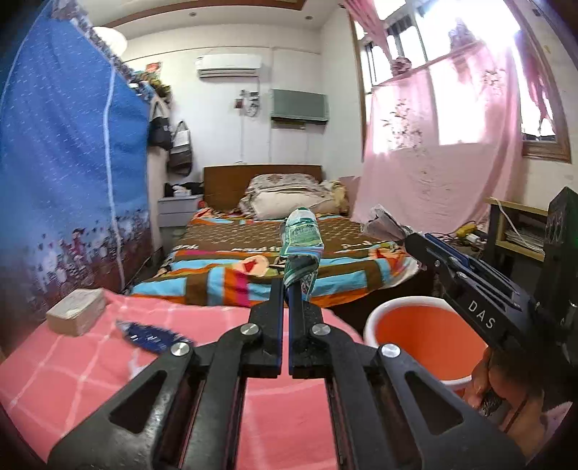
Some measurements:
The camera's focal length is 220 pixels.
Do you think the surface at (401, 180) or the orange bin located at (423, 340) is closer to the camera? The orange bin located at (423, 340)
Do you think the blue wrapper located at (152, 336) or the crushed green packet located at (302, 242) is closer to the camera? The crushed green packet
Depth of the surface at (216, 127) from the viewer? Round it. 236 centimetres
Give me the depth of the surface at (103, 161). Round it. 84 centimetres
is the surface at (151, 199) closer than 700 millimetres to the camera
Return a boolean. False
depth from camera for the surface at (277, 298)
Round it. 10 centimetres
